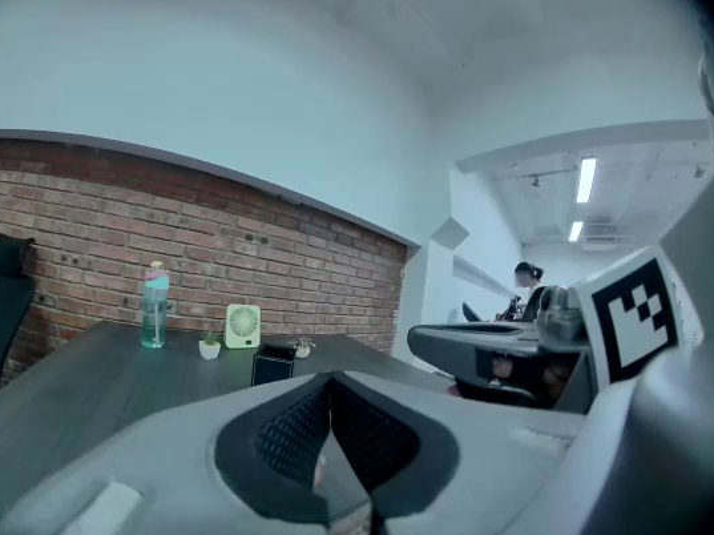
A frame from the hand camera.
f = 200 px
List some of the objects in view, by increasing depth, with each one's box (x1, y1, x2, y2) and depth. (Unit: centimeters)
- black box: [251, 343, 295, 386]; 41.0 cm
- teal water bottle: [141, 261, 169, 349]; 50.8 cm
- small potted plant: [199, 331, 221, 359]; 56.3 cm
- small potted plant: [290, 337, 315, 359]; 71.3 cm
- green square fan: [225, 305, 261, 349]; 72.9 cm

